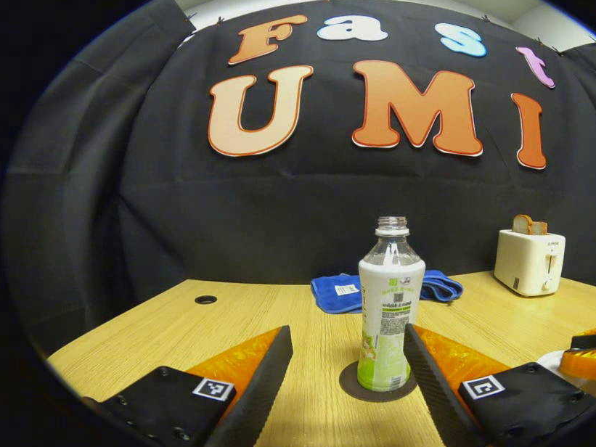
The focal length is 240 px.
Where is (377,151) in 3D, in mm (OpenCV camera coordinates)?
(168, -181, 456)

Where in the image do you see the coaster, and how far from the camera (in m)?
(368, 393), 0.164 m

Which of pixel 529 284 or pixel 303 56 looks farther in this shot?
pixel 303 56

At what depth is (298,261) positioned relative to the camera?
541mm

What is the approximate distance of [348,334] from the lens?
0.302m

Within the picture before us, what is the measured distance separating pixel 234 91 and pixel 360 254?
2.000 ft

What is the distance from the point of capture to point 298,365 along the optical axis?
235 millimetres

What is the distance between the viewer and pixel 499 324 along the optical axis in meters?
0.232

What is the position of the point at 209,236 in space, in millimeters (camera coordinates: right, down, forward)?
(-232, 38, 566)

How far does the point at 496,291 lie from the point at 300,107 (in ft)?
2.229

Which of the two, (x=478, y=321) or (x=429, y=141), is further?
(x=429, y=141)

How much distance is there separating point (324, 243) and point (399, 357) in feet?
1.236

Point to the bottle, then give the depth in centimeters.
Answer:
(390, 305), 14.9 centimeters

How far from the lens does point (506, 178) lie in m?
0.405

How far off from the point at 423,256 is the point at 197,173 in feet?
2.030

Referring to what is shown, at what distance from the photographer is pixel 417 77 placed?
415 mm

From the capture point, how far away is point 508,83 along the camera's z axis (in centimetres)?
34.0

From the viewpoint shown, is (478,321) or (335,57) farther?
(335,57)

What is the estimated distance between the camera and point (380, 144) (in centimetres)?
45.0
